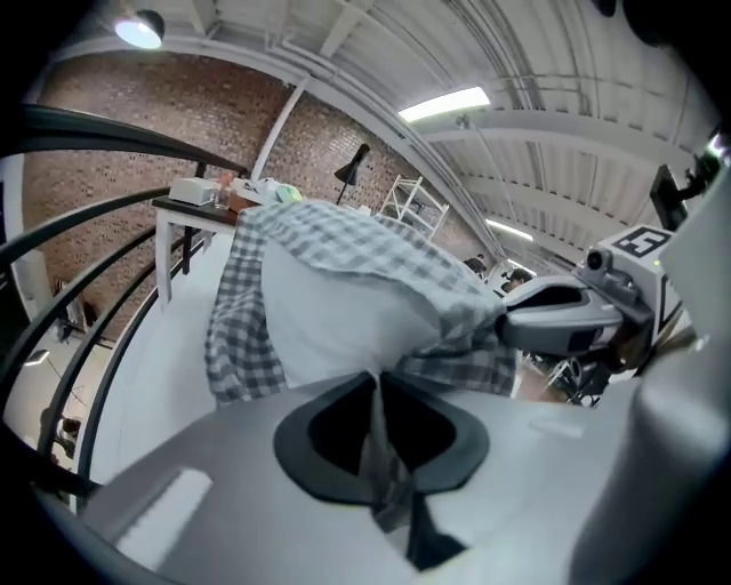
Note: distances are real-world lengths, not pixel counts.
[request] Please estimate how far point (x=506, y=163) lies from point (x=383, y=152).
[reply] about 7.0 feet
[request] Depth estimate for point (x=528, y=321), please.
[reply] about 0.3 feet
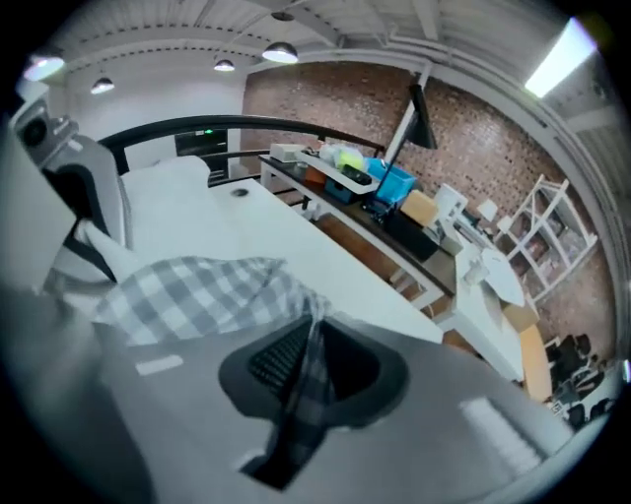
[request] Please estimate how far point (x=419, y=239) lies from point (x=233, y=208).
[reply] about 2.0 feet
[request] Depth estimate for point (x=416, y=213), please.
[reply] about 1.5 feet
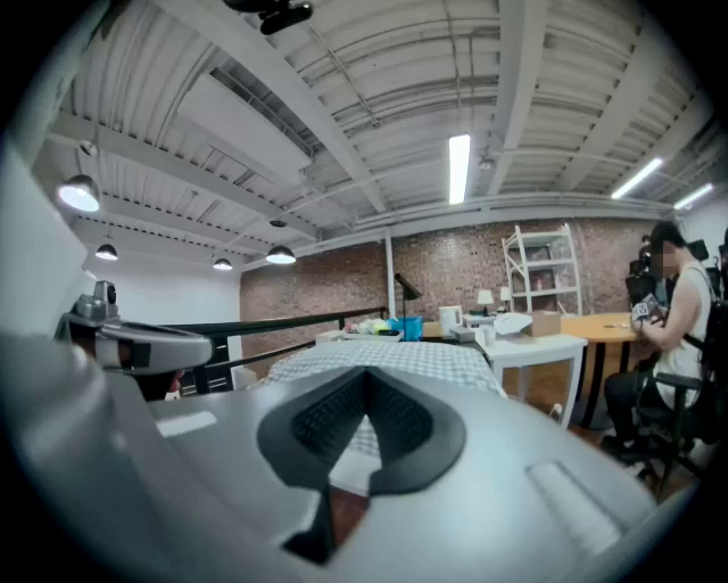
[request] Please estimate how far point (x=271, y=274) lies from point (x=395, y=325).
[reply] about 16.3 feet
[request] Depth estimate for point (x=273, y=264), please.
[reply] about 16.6 feet
